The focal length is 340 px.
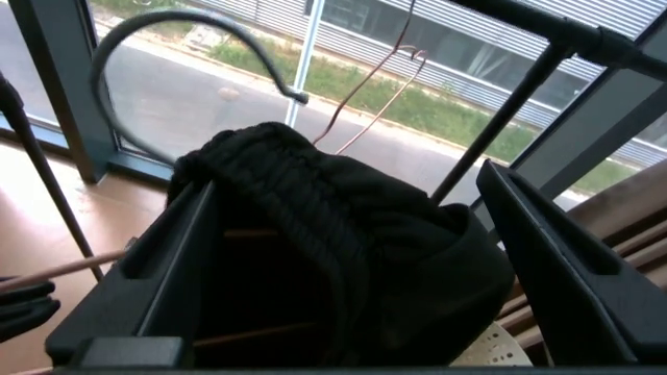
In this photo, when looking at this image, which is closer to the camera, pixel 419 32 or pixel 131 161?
pixel 419 32

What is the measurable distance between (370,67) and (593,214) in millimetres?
817

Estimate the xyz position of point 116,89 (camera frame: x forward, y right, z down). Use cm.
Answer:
(122.0, -79.3, -35.5)

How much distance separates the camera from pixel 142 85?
119.8cm

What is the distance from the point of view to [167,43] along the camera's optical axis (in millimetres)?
1068

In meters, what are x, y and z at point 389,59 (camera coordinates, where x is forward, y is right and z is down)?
(1.010, 0.172, -0.379)

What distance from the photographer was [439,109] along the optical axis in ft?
3.670

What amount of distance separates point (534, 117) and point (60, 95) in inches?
58.03

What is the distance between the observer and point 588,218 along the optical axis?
101.9cm

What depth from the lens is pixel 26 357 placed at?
0.875m

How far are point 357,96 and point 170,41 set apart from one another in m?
0.625

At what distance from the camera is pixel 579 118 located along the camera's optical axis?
92.9 centimetres

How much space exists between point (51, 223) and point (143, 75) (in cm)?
58.2

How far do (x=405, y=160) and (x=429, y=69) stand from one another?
386mm

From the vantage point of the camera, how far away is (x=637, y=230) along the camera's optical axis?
3.125ft

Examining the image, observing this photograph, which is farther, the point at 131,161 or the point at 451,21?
the point at 131,161

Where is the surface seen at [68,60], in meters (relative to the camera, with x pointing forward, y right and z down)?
(0.966, -0.769, -0.363)

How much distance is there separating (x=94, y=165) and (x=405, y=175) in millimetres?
1177

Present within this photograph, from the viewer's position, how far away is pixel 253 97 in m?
1.175

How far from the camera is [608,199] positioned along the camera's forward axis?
981 millimetres
